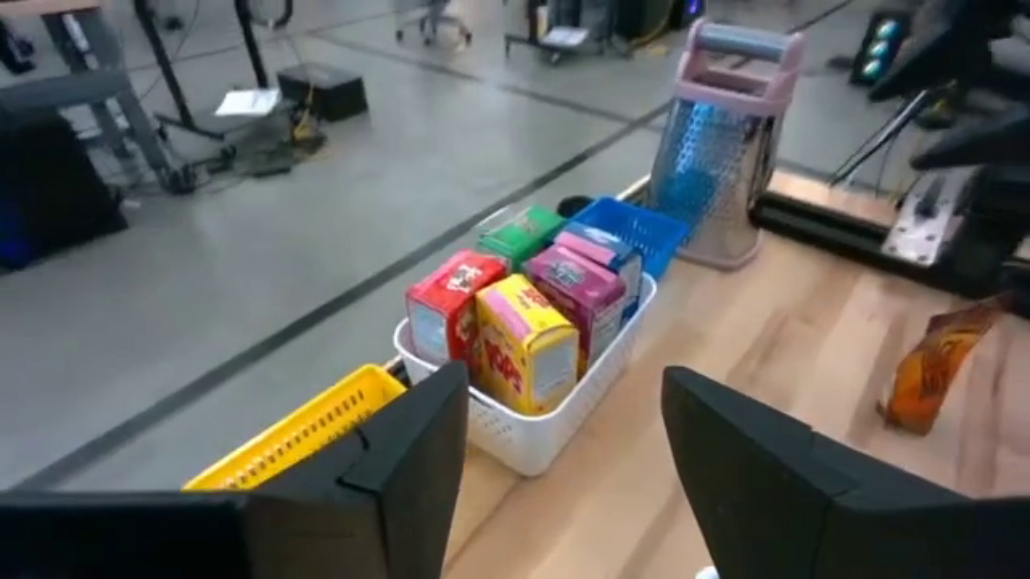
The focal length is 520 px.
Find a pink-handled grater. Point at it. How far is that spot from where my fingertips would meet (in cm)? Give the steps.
Where the fingertips would meet: pixel (567, 386), depth ≈ 11.0 cm
Pink-handled grater: pixel (716, 151), depth ≈ 56.1 cm
Forward = object depth − fingertip depth = 56.1 − 11.0 = 45.1 cm
Right of the fingertips ≈ 20.3 cm
Down from the fingertips ≈ -17.3 cm
Distance = √(forward² + right² + down²) = √(45.1² + 20.3² + (-17.3)²) = 52.4 cm
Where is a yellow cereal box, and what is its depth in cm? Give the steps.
Position in the image: (527, 335)
Opposite edges: (525, 278), (531, 413)
Size in pixels = √((531 − 525)² + (413 − 278)²) = 135 px
Real size ≈ 9.3 cm
Depth = focal length × real size / size in pixels = 520 × 9.3 / 135 = 35.8 cm
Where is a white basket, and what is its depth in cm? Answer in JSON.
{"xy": [523, 439], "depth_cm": 35.7}
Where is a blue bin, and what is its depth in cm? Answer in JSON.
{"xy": [652, 232], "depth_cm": 59.8}
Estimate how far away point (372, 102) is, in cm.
339.3
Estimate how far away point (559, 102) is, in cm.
336.8
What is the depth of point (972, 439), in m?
0.424
